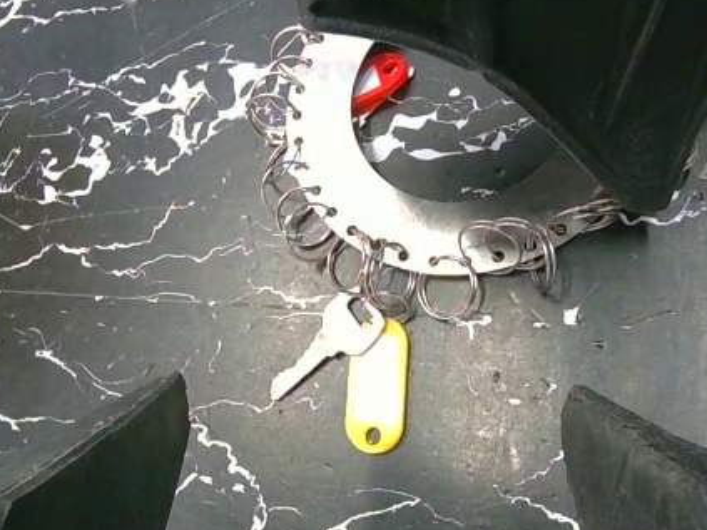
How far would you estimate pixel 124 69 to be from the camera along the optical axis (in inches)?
12.90

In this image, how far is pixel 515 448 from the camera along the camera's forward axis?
209 millimetres

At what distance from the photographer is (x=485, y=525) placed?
0.206 meters

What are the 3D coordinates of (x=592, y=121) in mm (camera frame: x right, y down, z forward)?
(62, -37, 172)

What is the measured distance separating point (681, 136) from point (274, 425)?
165 mm

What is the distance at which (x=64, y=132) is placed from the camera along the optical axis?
1.085ft

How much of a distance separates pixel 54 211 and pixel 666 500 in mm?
300

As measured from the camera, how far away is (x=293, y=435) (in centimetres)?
23.9

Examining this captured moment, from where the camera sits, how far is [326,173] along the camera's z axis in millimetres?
264

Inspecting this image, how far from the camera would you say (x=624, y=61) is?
158 millimetres

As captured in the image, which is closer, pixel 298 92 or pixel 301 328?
pixel 301 328

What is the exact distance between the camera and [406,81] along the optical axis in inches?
10.43

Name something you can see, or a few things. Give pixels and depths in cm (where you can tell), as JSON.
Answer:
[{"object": "keyring", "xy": [411, 218]}, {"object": "tabletop", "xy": [52, 209], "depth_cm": 31.8}, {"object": "red tag", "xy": [381, 79], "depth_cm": 26.6}]

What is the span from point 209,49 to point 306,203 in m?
0.099

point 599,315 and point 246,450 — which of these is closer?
point 599,315

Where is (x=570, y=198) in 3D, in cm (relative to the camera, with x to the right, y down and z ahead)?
(7.5, -2.3, 22.7)

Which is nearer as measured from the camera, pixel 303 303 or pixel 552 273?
pixel 552 273

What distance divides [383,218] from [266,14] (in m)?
0.120
